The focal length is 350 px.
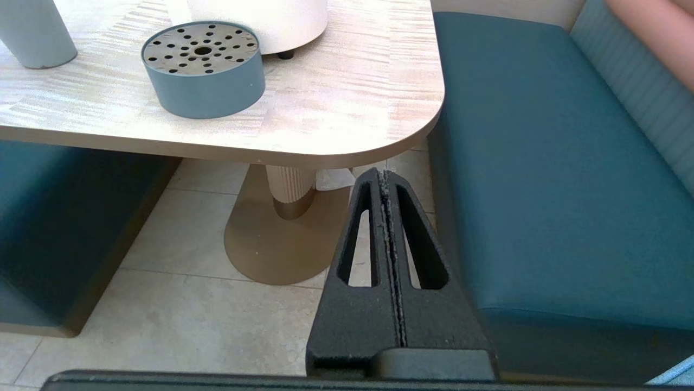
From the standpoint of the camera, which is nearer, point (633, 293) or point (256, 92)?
point (256, 92)

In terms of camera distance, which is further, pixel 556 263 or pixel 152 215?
pixel 152 215

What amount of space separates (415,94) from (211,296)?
89.0cm

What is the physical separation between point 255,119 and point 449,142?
63.1cm

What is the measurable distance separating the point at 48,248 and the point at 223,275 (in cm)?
43.7

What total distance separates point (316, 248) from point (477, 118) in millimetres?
635

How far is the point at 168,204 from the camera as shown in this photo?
124.1 cm

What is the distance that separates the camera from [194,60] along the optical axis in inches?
14.13

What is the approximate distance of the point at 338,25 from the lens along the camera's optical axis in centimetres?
53.0

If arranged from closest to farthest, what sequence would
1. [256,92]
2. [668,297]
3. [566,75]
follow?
[256,92], [668,297], [566,75]

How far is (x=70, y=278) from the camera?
862 mm

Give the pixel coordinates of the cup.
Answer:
[32,32]

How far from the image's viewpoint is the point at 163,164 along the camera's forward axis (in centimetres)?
123.6

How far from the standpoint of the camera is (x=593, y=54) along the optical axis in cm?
115.9

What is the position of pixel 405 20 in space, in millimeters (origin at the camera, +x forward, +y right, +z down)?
(551, 91, -280)

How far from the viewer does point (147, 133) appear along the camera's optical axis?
0.351 m

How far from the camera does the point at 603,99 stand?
3.236 ft

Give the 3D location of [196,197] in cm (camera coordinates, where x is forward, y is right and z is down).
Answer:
(126.6, -55.3, 0.1)
